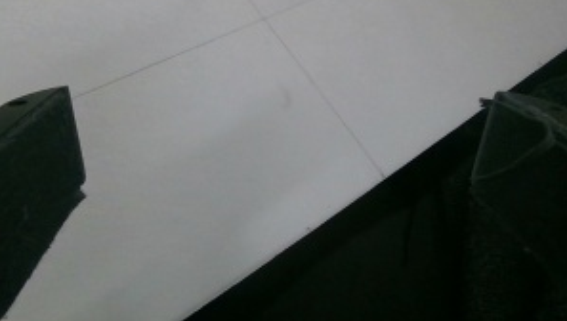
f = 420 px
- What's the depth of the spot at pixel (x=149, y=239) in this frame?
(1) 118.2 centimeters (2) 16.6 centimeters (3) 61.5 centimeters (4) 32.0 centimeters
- 2
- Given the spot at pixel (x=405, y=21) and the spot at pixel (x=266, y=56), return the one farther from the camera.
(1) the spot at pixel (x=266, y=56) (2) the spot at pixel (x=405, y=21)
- 2
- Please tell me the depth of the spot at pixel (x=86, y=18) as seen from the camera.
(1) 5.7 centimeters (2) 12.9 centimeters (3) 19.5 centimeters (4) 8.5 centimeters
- 3
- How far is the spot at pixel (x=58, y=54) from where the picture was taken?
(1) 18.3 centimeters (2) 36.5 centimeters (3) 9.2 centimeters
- 1
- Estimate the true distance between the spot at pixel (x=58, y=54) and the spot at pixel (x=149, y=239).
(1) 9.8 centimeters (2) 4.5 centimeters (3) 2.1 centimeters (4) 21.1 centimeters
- 1
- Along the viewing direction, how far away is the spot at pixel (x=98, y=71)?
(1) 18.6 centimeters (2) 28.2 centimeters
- 1
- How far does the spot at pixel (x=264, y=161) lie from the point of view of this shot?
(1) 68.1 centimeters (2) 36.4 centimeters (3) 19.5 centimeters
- 3
